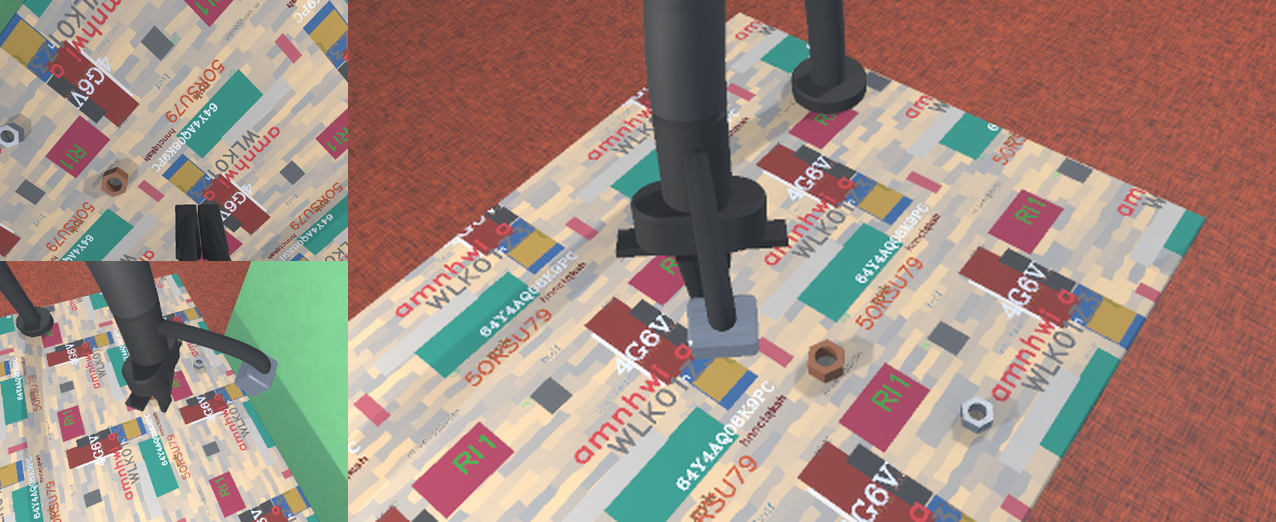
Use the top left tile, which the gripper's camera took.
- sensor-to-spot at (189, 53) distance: 29 centimetres
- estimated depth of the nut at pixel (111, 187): 33 centimetres
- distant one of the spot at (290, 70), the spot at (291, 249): The spot at (291, 249)
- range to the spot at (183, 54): 29 centimetres
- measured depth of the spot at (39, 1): 27 centimetres
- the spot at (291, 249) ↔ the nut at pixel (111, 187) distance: 30 centimetres
